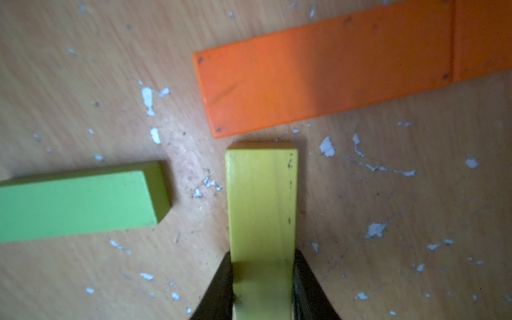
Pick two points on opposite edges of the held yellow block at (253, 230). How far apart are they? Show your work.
Real size ≈ 2.9 cm
Edge pixels: (229, 230), (295, 230)
Apparent size = 295 - 229 = 66 px
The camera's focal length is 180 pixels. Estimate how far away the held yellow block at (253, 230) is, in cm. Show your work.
Distance = focal length · real size / apparent size = 180 · 2.9 / 66 = 7.9 cm
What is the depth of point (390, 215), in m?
0.091
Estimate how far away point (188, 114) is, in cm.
8.0
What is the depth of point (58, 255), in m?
0.098
